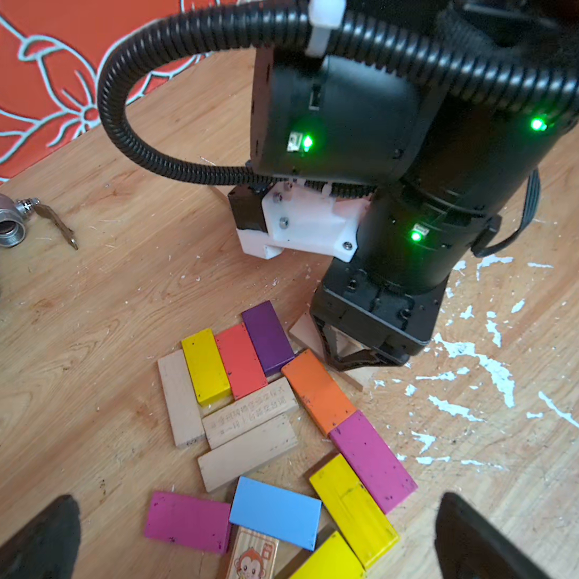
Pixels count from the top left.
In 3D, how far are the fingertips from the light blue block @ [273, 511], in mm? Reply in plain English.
Measured from the fingertips, the light blue block @ [273, 511] is 174 mm away.
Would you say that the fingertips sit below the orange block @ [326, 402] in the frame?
Yes.
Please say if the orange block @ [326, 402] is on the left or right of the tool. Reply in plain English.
Relative to the gripper, the orange block @ [326, 402] is on the right.
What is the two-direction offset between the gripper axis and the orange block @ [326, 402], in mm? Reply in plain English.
In gripper coordinates, pointing the fingers straight at the orange block @ [326, 402] calls for a shift of 55 mm right and 98 mm down.
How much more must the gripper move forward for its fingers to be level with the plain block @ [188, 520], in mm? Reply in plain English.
For the fingertips to be even with the plain block @ [188, 520], the arm must advance 102 mm.
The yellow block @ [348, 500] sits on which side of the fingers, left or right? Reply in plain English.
Aligning the TCP with the yellow block @ [348, 500] requires a shift to the right.
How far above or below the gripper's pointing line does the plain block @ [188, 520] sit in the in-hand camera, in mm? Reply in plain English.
For the arm to point straight at the plain block @ [188, 520], its up/down shift in the gripper's own frame is 154 mm down.
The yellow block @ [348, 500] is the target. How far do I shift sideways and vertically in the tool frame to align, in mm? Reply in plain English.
The in-plane displacement from the gripper axis to the yellow block @ [348, 500] amounts to 62 mm right and 131 mm down.
